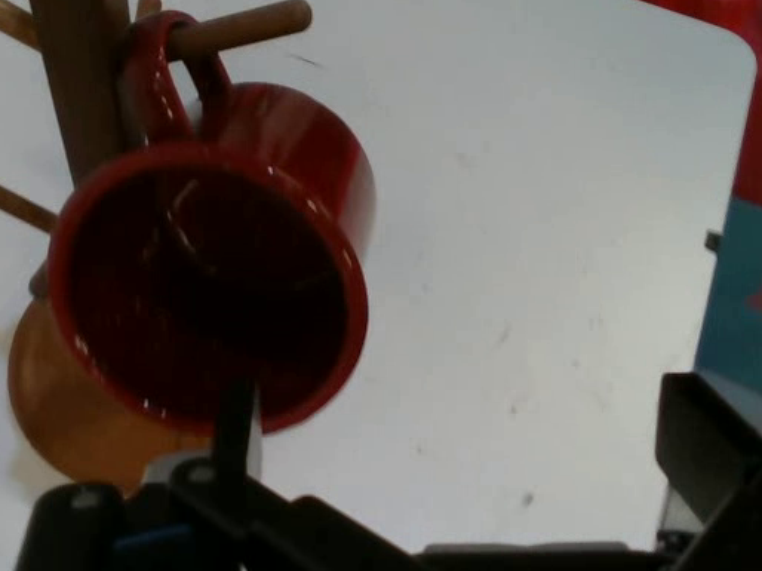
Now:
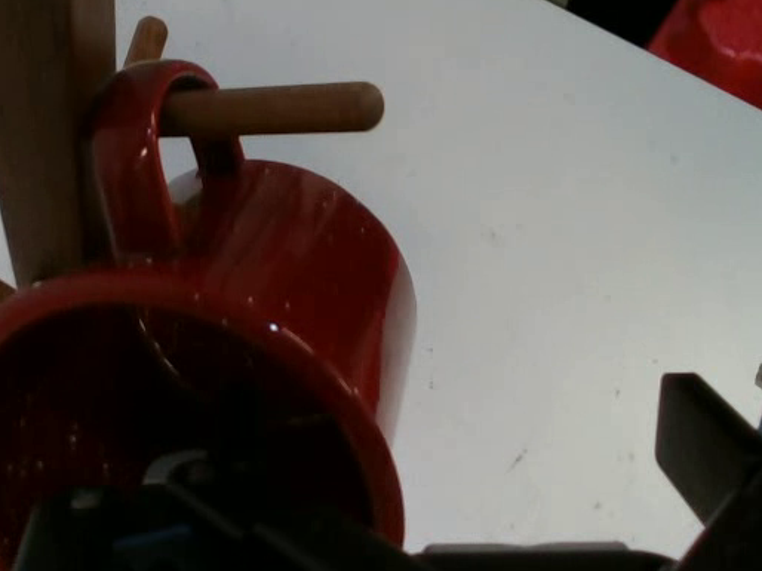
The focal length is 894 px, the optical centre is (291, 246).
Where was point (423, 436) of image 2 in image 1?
[422, 326]
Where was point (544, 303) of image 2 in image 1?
[513, 205]
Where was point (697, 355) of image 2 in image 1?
[650, 230]
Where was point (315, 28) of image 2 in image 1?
hidden
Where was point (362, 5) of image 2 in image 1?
out of view
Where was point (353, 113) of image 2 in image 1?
[292, 20]
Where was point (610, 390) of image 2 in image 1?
[577, 269]
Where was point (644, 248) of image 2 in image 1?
[595, 148]
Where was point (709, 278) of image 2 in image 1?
[655, 165]
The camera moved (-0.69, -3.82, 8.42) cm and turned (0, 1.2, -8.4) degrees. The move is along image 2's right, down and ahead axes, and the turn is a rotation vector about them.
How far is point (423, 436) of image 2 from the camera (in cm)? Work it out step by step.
Same point in image 1: (422, 326)
Lens distortion: small
With the camera's turn undone = (422, 326) rotated by (0, -1.2, 8.4) degrees = (390, 343)
Shift in y = 343 - 436 = -93 px
Pixels from centre = 343 - 246 = 97 px
Depth = (focal length * move down - pixels from centre * move ahead) / shift = (894 * (-3.82) - 97 * 8.42) / (-93) = (-3415.08 - 816.74) / (-93) = -4231.82 / (-93) = 45.5 cm
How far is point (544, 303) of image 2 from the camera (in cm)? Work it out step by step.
Same point in image 1: (513, 205)
Lens distortion: small
With the camera's turn undone = (513, 205) rotated by (0, -1.2, 8.4) degrees = (497, 237)
Shift in y = 237 - 303 = -66 px
Pixels from centre = 237 - 246 = -9 px
Depth = (focal length * move down - pixels from centre * move ahead) / shift = (894 * (-3.82) - (-9) * 8.42) / (-66) = (-3415.08 - (-75.78)) / (-66) = -3339.3 / (-66) = 50.6 cm
